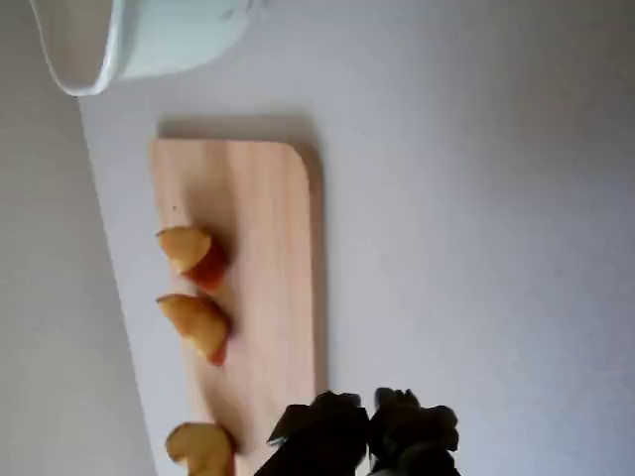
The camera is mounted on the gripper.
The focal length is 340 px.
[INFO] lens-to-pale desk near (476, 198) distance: 10.1 cm
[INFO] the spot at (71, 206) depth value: 36.5 cm
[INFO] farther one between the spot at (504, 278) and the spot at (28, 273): The spot at (28, 273)
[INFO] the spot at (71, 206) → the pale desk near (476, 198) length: 39.0 cm
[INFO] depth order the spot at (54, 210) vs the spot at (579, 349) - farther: The spot at (54, 210)
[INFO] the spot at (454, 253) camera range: 11.0 cm
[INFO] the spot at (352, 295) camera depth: 14.6 cm
